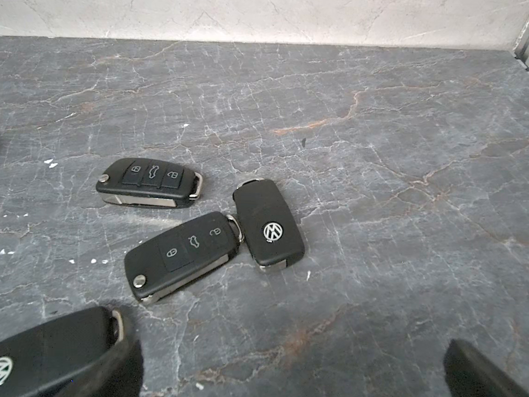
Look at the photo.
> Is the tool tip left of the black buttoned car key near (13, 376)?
no
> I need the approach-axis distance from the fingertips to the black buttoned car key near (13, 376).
2.7 centimetres
